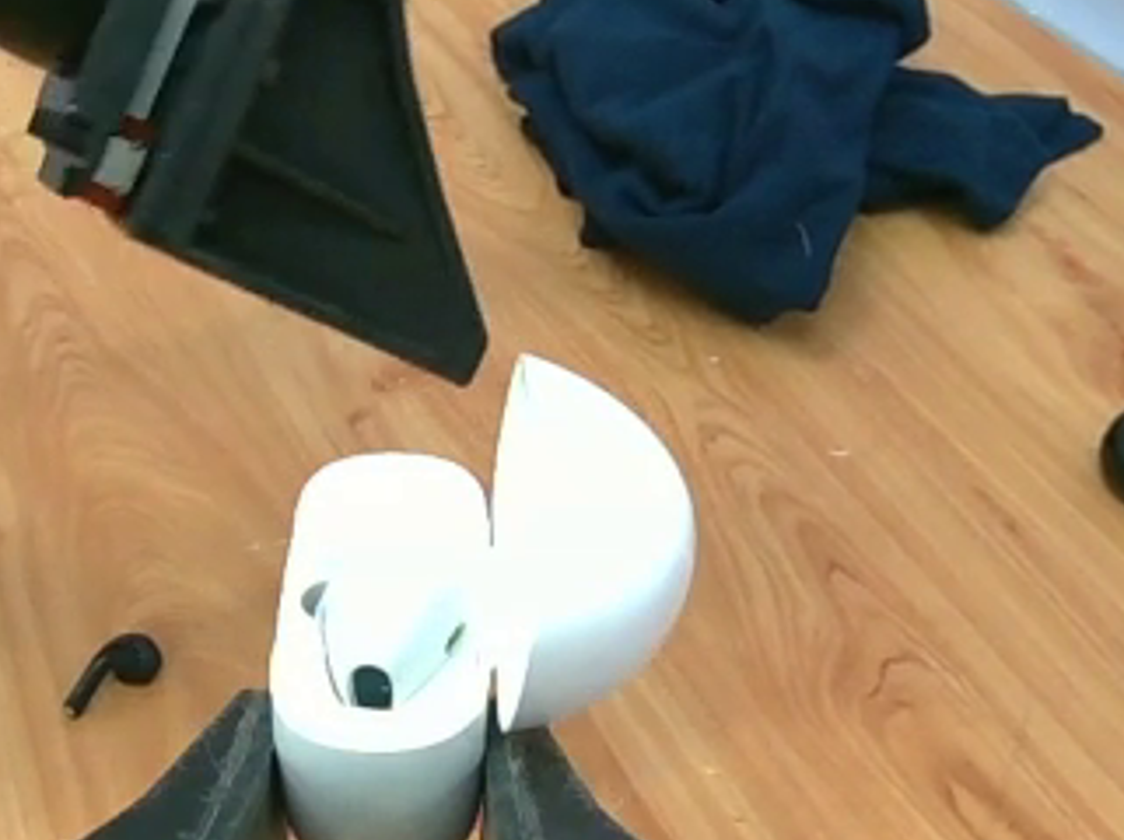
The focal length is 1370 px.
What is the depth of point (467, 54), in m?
0.686
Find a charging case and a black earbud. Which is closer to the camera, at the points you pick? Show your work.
Charging case: at (576, 568), depth ≈ 12.2 cm
Black earbud: at (131, 663), depth ≈ 40.8 cm
Compare the depths: 12.2 < 40.8
Answer: charging case
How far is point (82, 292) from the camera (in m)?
0.545
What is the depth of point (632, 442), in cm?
13.2
